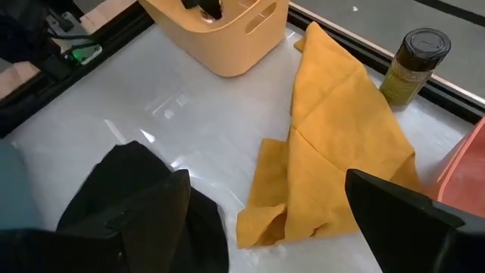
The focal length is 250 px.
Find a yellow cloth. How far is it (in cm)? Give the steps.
Location: (342, 144)
Edges: (287, 139), (414, 190)
Span in pixels = sqrt((414 - 287)**2 + (190 - 139)**2) = 137 px
Physical span ~ 15.1 cm
Depth = focal length * physical span / span in pixels = 250 * 15.1 / 137 = 27.6 cm
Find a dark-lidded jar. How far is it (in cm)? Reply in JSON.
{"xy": [416, 64], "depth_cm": 26.0}
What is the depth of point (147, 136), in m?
0.399
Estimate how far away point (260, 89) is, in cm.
39.9
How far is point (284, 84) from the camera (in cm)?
39.5
